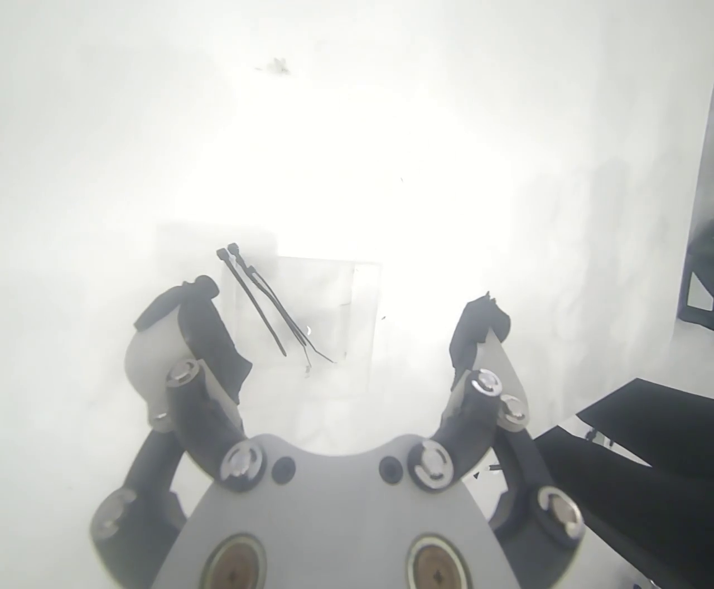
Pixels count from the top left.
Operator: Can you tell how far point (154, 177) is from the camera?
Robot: I'd estimate 14.7 centimeters.
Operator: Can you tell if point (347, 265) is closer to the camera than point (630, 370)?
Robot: Yes
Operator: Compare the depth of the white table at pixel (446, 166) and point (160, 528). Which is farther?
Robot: The white table at pixel (446, 166), by depth.
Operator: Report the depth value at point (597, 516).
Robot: About 50.5 centimeters.
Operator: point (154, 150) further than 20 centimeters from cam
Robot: No
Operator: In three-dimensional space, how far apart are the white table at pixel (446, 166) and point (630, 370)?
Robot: It comes to 41.2 centimeters.
